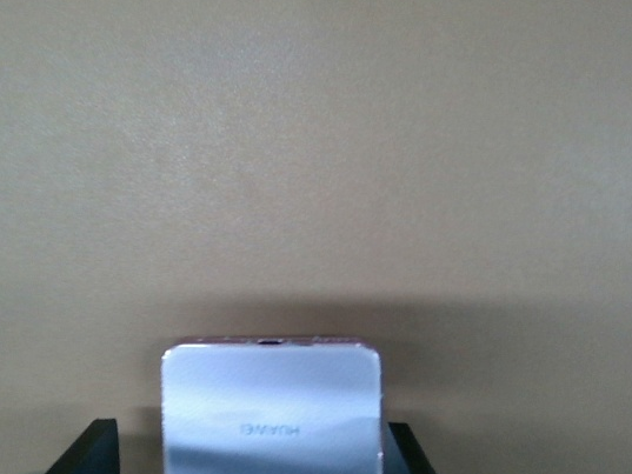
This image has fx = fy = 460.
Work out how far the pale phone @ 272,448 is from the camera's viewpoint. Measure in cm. 14.6
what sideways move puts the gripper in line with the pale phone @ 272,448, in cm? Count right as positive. 0.6
